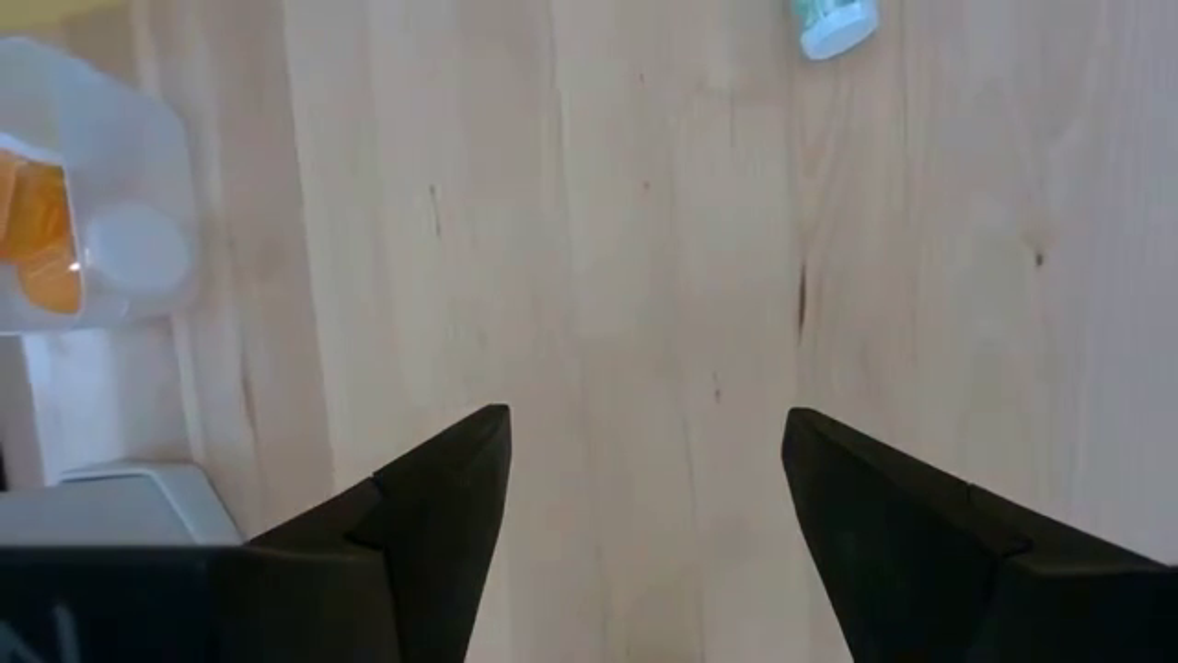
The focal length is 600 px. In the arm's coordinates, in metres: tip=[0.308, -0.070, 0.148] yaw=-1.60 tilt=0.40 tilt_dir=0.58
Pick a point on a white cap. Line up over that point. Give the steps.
White cap: pixel (137, 247)
Spot straight below the gripper: (701, 372)
Offset right in the image ≈ -0.263 m
Offset up in the image ≈ 0.058 m
Image right, in the arm's axes = (cos(yaw), sin(yaw)) = (cos(-1.60), sin(-1.60)) = (-0.029, -1.000)
Image up, in the arm's axes = (-sin(yaw), cos(yaw)) = (1.000, -0.029)
Move = offset right · image right + offset up · image up = -0.263 · (-0.029, -1.000) + 0.058 · (1.000, -0.029) = (0.066, 0.261) m
Target = tip + move = (0.308, -0.070) + (0.066, 0.261) = (0.374, 0.191) m
Distance to move = √(0.066² + 0.261²) = 0.269 m
Lined up already (within 0.02 m)? 0.269 ≥ 0.02, so no
